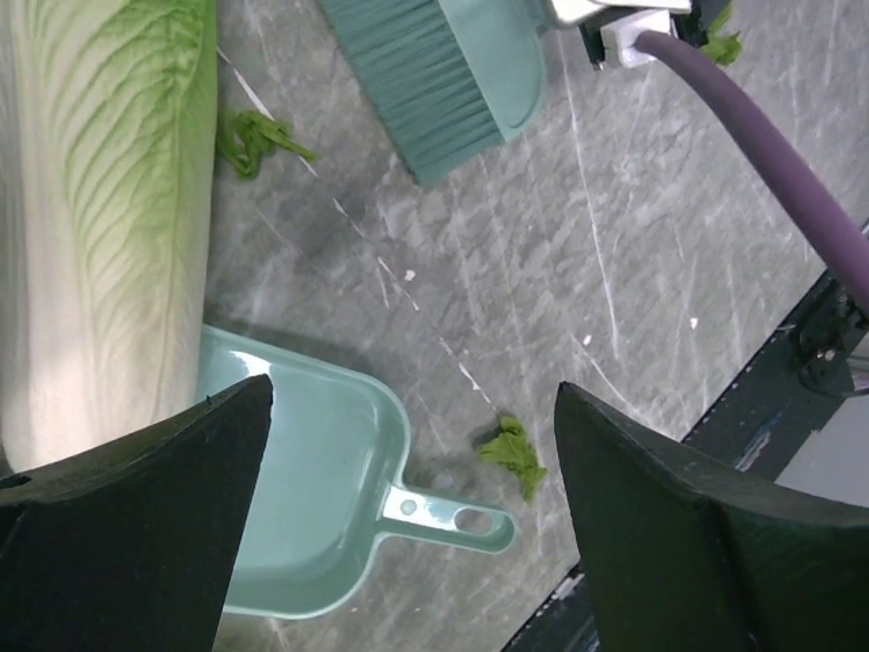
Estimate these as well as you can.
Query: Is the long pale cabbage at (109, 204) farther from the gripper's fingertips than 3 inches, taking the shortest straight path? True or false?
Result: True
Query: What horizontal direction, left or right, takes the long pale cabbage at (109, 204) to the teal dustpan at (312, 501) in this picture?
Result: Right
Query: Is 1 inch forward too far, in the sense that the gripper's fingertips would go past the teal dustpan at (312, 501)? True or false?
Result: False
